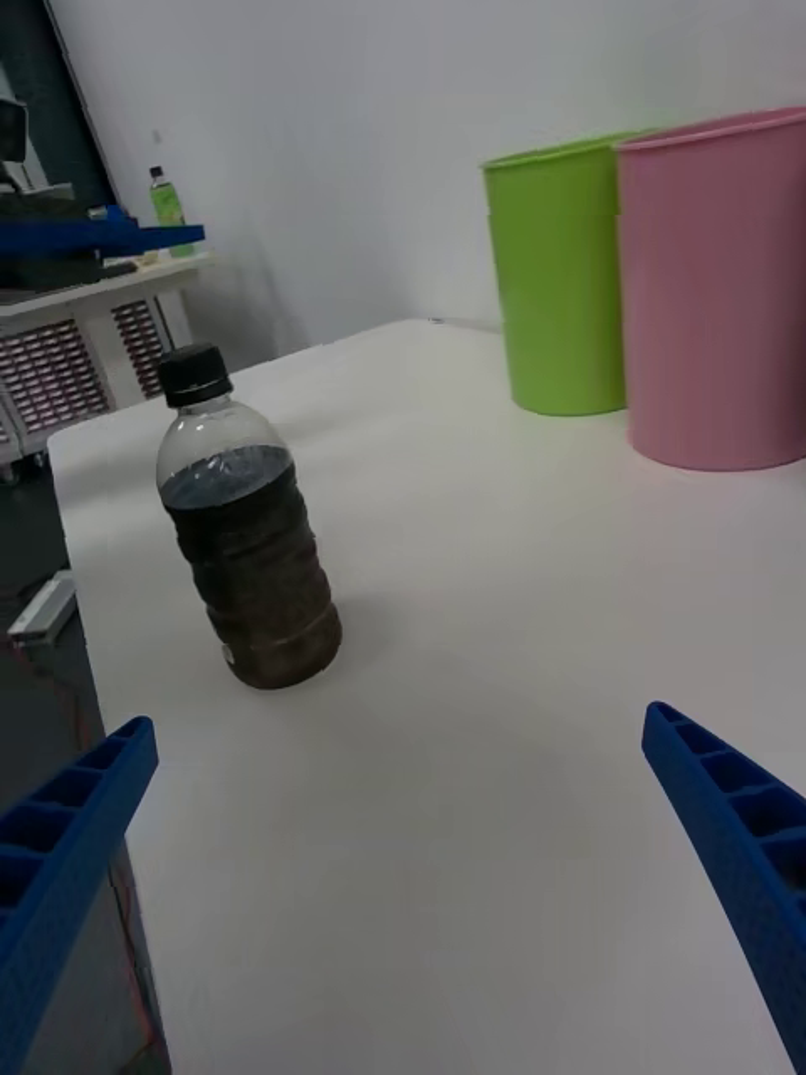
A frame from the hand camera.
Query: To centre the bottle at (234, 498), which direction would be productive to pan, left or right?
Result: left
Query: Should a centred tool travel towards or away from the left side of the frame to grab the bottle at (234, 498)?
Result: towards
